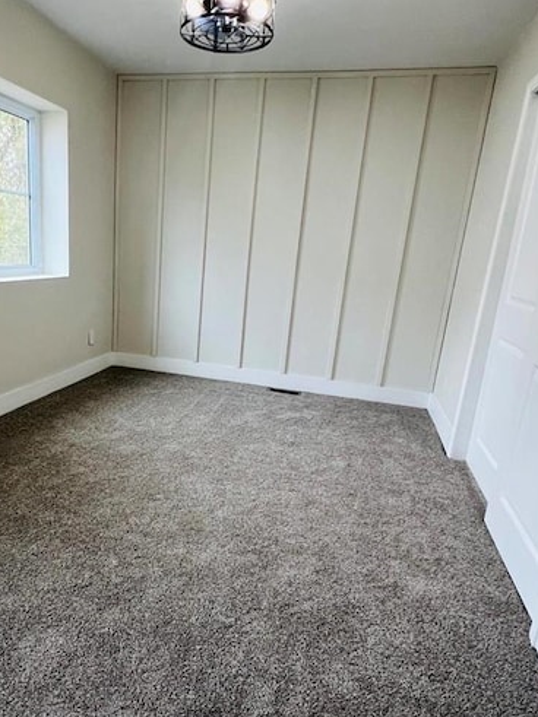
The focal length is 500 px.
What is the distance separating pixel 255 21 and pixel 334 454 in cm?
220

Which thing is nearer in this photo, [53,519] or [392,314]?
[53,519]

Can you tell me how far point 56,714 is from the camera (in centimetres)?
116

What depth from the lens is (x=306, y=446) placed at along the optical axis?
3131mm

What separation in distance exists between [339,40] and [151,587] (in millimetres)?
3363

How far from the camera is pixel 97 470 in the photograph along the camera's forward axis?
2.47 metres

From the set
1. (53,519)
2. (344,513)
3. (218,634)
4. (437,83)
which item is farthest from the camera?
(437,83)

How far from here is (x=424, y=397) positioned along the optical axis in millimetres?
4192

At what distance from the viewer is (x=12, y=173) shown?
325cm

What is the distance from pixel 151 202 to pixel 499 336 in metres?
2.92

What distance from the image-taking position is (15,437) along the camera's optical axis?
2.75m

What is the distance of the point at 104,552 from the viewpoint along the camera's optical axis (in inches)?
72.0

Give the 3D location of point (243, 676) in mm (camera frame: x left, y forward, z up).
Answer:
(82, 1379, -924)

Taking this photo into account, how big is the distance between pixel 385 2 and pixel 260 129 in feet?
4.42

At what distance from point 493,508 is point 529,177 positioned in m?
1.63

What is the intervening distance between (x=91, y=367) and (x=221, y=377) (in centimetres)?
116

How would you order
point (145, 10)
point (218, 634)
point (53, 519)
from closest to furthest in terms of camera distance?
point (218, 634)
point (53, 519)
point (145, 10)

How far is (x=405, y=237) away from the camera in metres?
4.02

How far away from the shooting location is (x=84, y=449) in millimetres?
2712

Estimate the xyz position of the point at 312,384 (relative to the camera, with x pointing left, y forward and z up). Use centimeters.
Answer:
(-33, 431, -25)

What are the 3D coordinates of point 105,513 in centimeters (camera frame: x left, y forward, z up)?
(74, 209, -70)

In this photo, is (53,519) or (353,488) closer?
(53,519)

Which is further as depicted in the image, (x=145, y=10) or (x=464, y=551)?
(x=145, y=10)
